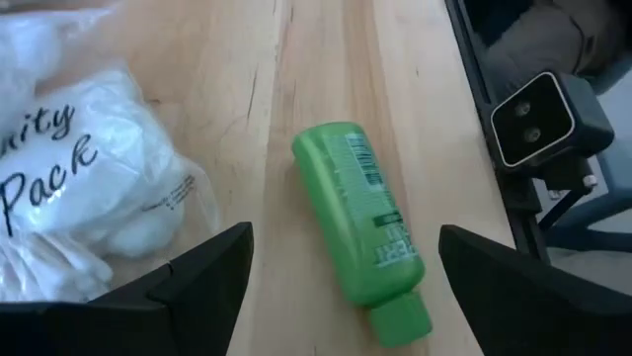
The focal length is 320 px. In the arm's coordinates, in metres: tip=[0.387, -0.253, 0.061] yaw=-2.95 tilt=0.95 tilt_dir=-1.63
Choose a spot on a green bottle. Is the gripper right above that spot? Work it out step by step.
Green bottle: at (362, 226)
Going straight down, the gripper lands at: (312, 269)
Gap right in the image ≈ 0.013 m
Gap up in the image ≈ 0.011 m
Image right, in the arm's axes = (cos(yaw), sin(yaw)) = (cos(-2.95), sin(-2.95)) = (-0.982, -0.190)
Image up, in the arm's axes = (-sin(yaw), cos(yaw)) = (0.190, -0.982)
Move = gap right × image right + gap up × image up = 0.013 × (-0.982, -0.190) + 0.011 × (0.190, -0.982) = (-0.011, -0.013) m
Goal = tip + move = (0.387, -0.253) + (-0.011, -0.013) = (0.376, -0.266) m
Distance to move = √((-0.011)² + (-0.013)²) = 0.017 m
Lined up (within 0.02 m)? 0.017 < 0.02, so yes
